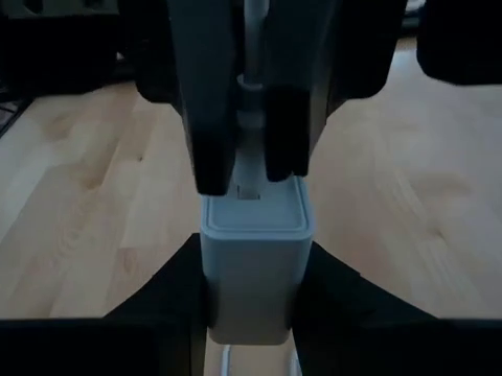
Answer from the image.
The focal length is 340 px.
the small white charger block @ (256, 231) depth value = 7.1 centimetres
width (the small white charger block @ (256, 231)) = 2.2 centimetres
